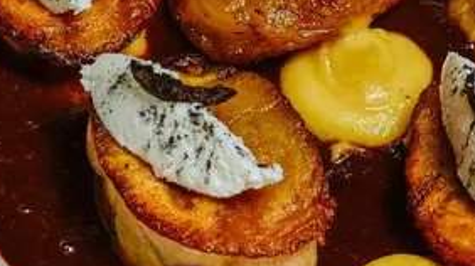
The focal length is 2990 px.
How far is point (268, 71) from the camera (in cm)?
58.3
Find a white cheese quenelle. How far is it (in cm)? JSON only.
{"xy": [172, 127], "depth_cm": 53.8}
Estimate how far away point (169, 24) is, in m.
0.59
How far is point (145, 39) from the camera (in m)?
0.59
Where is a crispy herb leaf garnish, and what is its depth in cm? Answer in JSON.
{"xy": [177, 88], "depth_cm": 54.3}
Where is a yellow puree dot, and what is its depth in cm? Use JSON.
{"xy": [357, 86], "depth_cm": 57.7}
